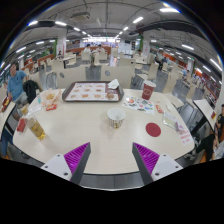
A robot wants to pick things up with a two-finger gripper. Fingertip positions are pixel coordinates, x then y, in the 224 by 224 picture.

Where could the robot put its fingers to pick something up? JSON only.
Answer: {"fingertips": [[176, 129], [183, 131]]}

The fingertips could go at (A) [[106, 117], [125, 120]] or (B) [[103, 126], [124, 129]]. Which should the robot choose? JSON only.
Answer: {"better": "A", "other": "misses"}

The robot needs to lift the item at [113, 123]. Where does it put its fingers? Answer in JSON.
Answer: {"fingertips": [[106, 116], [125, 119]]}

